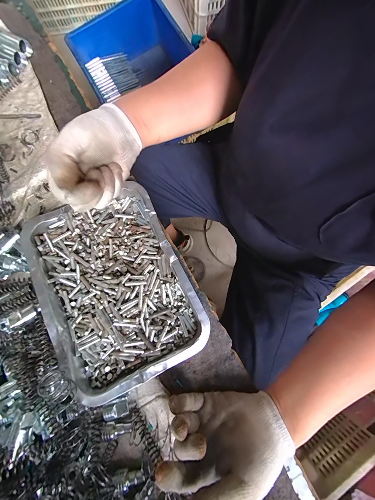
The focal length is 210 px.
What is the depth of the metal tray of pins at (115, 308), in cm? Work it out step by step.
Endpoints: (61, 207), (146, 382)
Physical size ≈ 26.0 cm
Size in pixels = √((146 − 61)² + (382 − 207)²) = 195 px
Depth = focal length × physical size ÷ size in pixels = 210 × 26.0 ÷ 195 = 28.0 cm
